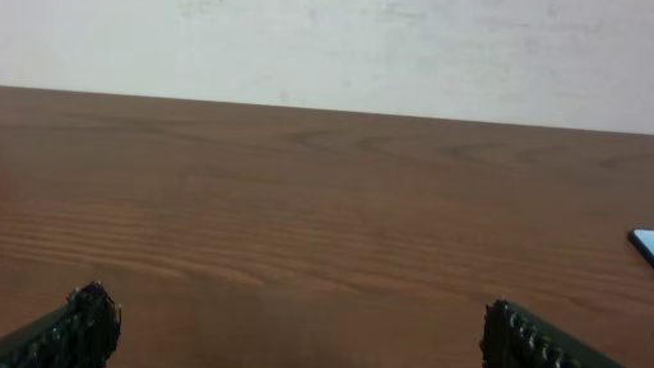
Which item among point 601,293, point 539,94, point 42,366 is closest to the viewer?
point 42,366

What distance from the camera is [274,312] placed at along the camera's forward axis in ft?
0.97

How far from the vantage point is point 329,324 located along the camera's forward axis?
0.29 meters

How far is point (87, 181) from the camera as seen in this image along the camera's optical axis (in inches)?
15.92

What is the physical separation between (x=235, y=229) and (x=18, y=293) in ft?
0.55

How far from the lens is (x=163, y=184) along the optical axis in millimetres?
413

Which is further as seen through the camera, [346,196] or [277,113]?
[277,113]

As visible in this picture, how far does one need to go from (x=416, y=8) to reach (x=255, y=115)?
252 mm

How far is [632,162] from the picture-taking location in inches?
21.58

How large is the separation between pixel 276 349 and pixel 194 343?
2.12 inches

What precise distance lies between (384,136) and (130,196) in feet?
1.04

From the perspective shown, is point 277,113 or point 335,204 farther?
point 277,113

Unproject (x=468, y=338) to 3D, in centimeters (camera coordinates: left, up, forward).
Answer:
(-9.8, -10.7, 29.6)

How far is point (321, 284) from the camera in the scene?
1.059 ft

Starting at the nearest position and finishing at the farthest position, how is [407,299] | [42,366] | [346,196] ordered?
[42,366]
[407,299]
[346,196]

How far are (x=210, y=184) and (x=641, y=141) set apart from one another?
594mm

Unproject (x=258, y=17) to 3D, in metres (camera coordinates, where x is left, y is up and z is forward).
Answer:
(0.091, 0.219, 0.532)

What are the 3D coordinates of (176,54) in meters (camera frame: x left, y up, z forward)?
(0.209, 0.181, 0.558)

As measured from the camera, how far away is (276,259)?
1.120 feet

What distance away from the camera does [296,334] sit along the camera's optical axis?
28.3cm

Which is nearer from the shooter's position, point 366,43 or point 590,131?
point 366,43

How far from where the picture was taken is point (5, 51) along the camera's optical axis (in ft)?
1.81

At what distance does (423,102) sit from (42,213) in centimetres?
48.4
